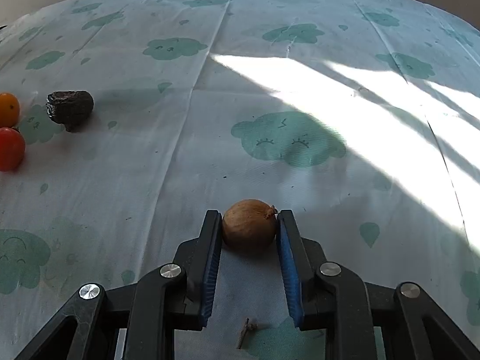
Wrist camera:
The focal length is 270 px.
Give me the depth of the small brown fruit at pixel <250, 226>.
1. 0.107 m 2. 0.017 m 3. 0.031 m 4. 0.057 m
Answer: 1.
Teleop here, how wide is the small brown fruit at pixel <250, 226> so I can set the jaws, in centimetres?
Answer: 2.3 cm
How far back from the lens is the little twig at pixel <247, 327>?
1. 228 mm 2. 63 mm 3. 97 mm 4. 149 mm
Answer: 3.
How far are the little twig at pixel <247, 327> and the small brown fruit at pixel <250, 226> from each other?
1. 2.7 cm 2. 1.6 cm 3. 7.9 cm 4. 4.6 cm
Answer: 4.
